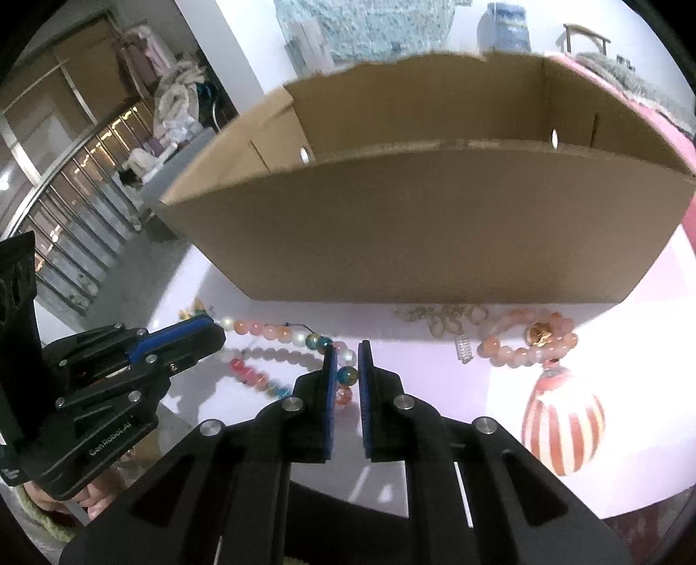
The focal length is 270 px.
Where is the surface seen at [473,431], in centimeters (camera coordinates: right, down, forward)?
(3.7, 4.2, 6.2)

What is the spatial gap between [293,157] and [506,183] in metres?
0.247

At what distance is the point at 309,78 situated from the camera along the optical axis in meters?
0.225

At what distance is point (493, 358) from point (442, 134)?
0.813 feet

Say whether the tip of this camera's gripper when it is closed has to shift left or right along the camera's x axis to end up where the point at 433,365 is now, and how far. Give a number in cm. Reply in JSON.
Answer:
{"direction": "right", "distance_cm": 4.6}

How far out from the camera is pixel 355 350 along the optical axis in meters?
0.151

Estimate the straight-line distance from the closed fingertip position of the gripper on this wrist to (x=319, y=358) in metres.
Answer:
0.032

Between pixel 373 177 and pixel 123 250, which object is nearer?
pixel 373 177

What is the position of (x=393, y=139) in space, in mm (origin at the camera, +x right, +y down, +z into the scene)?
(56, -170, 272)

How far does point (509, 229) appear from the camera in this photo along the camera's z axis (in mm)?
93

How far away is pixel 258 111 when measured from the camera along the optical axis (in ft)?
0.663

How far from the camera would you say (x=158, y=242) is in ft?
4.669

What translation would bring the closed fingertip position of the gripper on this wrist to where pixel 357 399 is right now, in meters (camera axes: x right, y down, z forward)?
(0.005, 0.024, 0.006)

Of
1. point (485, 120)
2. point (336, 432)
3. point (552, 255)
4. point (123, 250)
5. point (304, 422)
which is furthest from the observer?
point (123, 250)

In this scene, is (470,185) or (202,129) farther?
(202,129)

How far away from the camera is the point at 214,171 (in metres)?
0.165

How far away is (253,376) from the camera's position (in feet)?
0.530

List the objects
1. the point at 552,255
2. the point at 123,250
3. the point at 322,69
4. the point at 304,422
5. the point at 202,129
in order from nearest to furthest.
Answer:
the point at 304,422, the point at 552,255, the point at 202,129, the point at 322,69, the point at 123,250

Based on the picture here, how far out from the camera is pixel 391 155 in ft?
0.268

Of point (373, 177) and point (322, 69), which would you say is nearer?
point (373, 177)

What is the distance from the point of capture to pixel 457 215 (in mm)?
96

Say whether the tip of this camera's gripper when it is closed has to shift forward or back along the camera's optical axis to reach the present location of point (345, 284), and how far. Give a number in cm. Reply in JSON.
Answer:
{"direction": "forward", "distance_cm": 2.3}

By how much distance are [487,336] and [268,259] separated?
130 millimetres

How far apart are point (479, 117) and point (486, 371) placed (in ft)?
0.865

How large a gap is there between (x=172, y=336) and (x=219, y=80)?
6.225ft

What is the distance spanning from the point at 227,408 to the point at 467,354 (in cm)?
15.4

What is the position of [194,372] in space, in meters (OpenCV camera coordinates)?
(-0.118, 0.067, 0.178)
